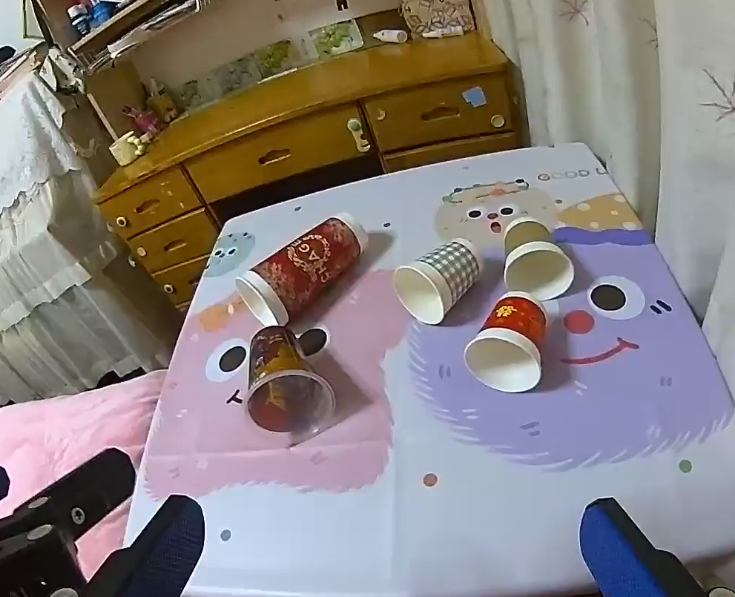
Question: How far away does the spot at pixel (679, 282) sit from the point where this was shot, in centimeters?
Answer: 45.9 cm.

Question: Depth estimate for the spot at pixel (440, 488), please. Use centimeters.
Answer: 38.9 cm.

Question: From where this photo was taken, how far away is the spot at pixel (362, 572), in centimeters?
Answer: 35.2 cm.

Question: How far is the spot at pixel (296, 146) away from the spot at pixel (704, 349), in centimeters?
Answer: 107.0 cm.

